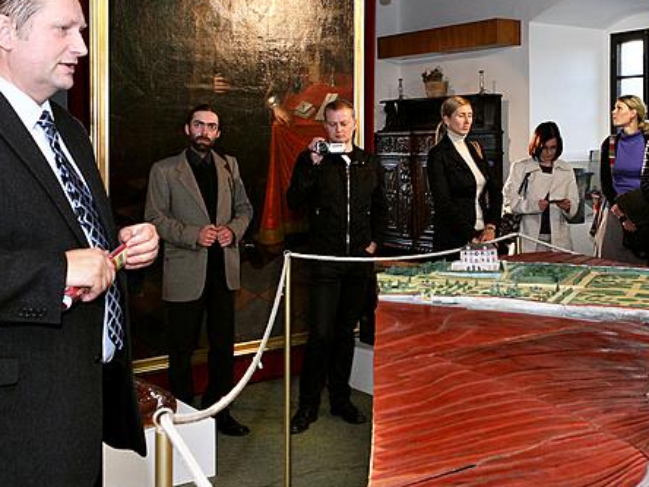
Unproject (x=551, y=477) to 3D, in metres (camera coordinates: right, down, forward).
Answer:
(0.35, 0.36, 1.43)

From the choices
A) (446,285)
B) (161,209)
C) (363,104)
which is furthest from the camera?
(363,104)

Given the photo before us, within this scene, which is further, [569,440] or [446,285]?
[446,285]

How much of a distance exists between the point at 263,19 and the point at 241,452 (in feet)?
9.61

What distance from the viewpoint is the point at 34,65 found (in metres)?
2.10

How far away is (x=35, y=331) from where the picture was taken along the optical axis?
6.70 feet

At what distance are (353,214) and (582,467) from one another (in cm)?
410

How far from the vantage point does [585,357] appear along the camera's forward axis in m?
2.15

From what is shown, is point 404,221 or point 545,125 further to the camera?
point 404,221

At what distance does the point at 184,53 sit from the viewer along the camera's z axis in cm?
605

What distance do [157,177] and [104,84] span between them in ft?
2.19

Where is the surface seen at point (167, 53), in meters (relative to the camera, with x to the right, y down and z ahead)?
(-0.98, -1.20, 5.96)

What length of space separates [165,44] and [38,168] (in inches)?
160

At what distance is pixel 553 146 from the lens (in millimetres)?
6653

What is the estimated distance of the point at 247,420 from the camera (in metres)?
5.77

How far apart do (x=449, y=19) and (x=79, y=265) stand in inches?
370

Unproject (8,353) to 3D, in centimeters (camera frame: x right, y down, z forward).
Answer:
(-65, 22, 202)

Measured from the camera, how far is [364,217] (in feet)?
18.2

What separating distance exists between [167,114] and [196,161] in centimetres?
50

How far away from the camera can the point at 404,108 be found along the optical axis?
35.5ft

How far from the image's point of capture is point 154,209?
5.55 m

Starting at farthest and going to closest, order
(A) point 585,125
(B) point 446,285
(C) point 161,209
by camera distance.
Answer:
(A) point 585,125 > (C) point 161,209 > (B) point 446,285
